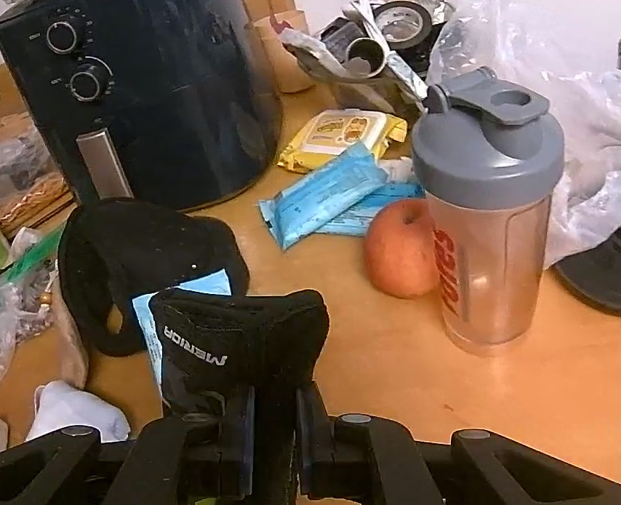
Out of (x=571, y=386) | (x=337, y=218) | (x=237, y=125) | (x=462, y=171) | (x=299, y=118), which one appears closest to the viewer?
(x=462, y=171)

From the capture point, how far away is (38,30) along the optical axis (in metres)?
0.425

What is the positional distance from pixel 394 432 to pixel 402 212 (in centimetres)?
32.1

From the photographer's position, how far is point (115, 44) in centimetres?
44.0

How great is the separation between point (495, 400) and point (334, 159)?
0.276 metres

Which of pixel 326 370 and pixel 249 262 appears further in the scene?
pixel 249 262

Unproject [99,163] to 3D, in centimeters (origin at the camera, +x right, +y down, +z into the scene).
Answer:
(-19.1, -8.2, 46.6)

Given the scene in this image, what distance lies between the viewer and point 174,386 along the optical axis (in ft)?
0.544

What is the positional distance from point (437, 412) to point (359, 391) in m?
0.059

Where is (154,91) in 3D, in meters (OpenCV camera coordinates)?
(-0.142, -0.149, 0.473)

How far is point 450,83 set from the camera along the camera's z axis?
28.8 cm

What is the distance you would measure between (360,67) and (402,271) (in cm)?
20.2

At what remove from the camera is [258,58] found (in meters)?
0.586

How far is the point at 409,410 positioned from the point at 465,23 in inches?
13.17

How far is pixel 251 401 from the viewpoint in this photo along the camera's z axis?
0.129m

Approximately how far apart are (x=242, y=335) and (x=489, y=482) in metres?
0.084

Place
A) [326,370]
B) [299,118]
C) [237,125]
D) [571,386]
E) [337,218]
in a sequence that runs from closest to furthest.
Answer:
[571,386] → [326,370] → [337,218] → [237,125] → [299,118]

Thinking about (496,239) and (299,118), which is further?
(299,118)

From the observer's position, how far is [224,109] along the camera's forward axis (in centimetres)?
52.0

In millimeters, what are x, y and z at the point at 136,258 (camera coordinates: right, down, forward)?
(-134, 5, 406)

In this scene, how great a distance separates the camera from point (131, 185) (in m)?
0.527

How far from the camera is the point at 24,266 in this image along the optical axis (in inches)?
20.76

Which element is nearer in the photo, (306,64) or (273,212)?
(273,212)
